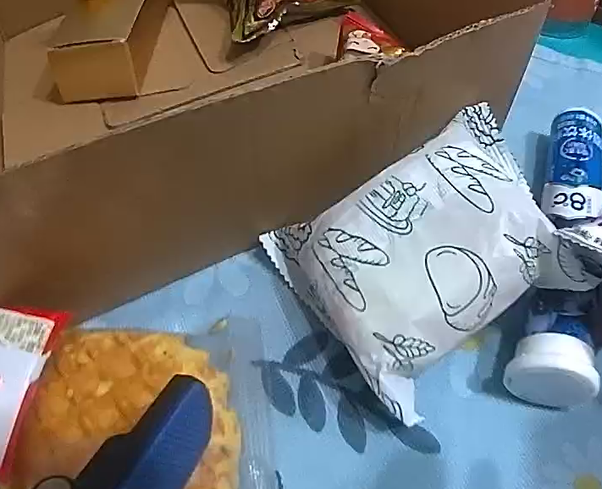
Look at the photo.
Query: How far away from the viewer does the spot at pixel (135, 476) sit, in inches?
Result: About 3.3 in.
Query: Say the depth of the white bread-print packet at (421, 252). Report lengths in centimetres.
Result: About 15.4 cm.
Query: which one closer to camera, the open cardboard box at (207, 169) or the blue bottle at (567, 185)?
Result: The open cardboard box.
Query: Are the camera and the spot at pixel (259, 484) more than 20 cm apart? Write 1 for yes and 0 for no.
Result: 0
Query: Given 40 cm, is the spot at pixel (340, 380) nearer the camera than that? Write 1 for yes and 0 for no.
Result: 1
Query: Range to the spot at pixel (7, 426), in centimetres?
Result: About 12.7 cm.
